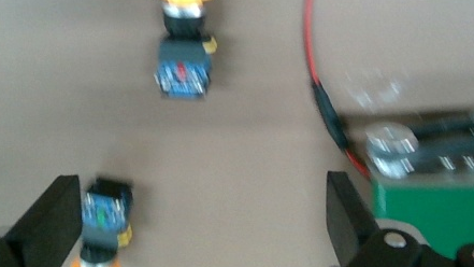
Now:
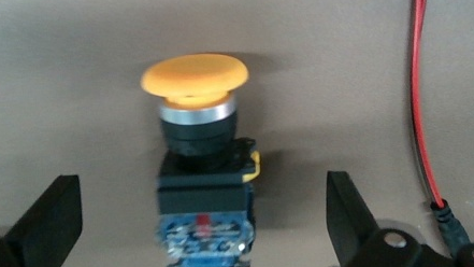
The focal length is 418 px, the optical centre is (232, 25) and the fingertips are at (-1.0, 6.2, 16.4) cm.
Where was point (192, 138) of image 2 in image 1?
[179, 24]
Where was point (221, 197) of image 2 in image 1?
[192, 55]
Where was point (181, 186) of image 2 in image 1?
[171, 46]
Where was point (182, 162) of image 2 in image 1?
[172, 36]
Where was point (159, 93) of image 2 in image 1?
out of view
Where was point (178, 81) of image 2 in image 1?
out of view
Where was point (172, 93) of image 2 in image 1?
out of view
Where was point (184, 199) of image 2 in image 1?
[171, 53]
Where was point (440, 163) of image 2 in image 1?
[318, 58]
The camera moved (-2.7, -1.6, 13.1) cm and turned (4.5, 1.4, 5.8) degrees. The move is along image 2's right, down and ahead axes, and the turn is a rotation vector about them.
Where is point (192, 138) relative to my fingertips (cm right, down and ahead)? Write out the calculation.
Same point in image 1: (179, 24)
Lens distortion: small
Without the rotation = (179, 24) rotated by (-4.5, -1.4, -5.8) degrees = (170, 63)
Disparity in y = 63 - 138 = -75 px
Pixels from centre = 63 - 25 = 38 px
Depth = (focal length * move down - pixels from centre * move ahead) / disparity = (418 * (-1.6) - 38 * 13.1) / (-75) = (-668.8 - 497.8) / (-75) = -1166.6 / (-75) = 15.6 cm
Right of the camera = (x - centre x) * depth / focal length = (192 - 232) * 15.6 / 418 = -1.5 cm
Down from the camera = (y - centre y) * depth / focal length = (138 - 25) * 15.6 / 418 = 4.2 cm
From the fingertips = (right, down, depth) - fingertips = (-1.5, 4.2, 15.6) - (-1.0, 6.2, 16.4) = (-0.5, -2.0, -0.8) cm
Between the fingers? no
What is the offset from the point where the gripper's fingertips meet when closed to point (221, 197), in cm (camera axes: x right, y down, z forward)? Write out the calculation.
Same point in image 1: (192, 55)
Lens distortion: small
Without the rotation = (192, 55) rotated by (-4.5, -1.4, -5.8) degrees = (186, 93)
Disparity in y = 93 - 197 = -104 px
Pixels from centre = 93 - 25 = 68 px
Depth = (focal length * move down - pixels from centre * move ahead) / disparity = (418 * (-1.6) - 68 * 13.1) / (-104) = (-668.8 - 890.8) / (-104) = -1559.6 / (-104) = 15.0 cm
Right of the camera = (x - centre x) * depth / focal length = (221 - 232) * 15.0 / 418 = -0.4 cm
Down from the camera = (y - centre y) * depth / focal length = (197 - 25) * 15.0 / 418 = 6.2 cm
From the fingertips = (right, down, depth) - fingertips = (-0.4, 6.2, 15.0) - (-1.0, 6.2, 16.4) = (0.6, 0.0, -1.4) cm
Between the fingers? yes
